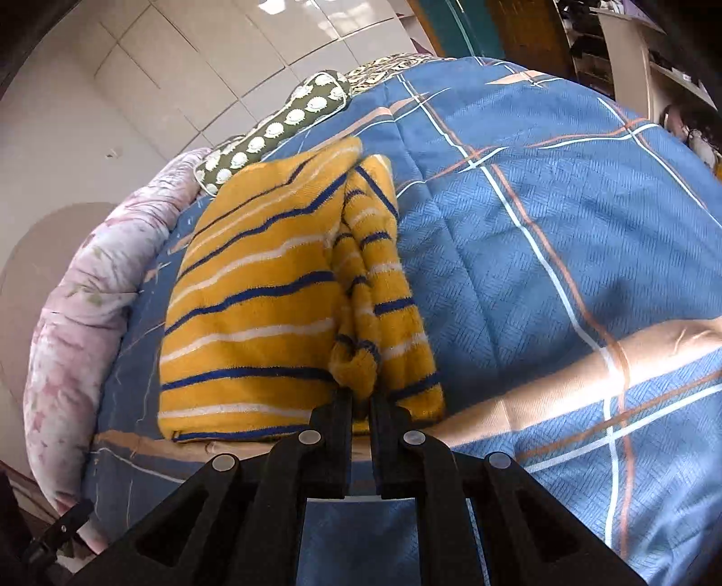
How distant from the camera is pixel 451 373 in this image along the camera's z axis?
4.95 inches

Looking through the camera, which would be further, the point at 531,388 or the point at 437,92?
the point at 437,92

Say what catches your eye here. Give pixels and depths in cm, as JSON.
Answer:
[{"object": "blue plaid bedcover", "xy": [563, 235], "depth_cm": 12.4}]

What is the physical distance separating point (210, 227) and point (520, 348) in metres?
0.232

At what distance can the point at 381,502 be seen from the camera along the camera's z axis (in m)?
0.107

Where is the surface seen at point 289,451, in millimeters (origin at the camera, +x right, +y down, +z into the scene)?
(-19, 40, 70)

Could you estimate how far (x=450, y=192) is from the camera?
0.181 m

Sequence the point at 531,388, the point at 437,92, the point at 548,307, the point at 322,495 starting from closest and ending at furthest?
the point at 322,495
the point at 531,388
the point at 548,307
the point at 437,92

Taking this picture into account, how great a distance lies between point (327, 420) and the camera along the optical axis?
0.291 ft

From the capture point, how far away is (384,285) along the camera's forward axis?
0.138m

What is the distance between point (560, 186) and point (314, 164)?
18.5 cm

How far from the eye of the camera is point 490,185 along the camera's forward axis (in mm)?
165

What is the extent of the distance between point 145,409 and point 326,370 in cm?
31.7

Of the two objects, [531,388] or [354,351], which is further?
[354,351]

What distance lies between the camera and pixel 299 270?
0.467 feet

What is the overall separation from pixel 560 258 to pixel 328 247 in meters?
0.132

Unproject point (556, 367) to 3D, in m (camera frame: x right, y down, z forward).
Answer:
(0.086, 0.024, 0.095)

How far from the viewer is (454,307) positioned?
0.143m
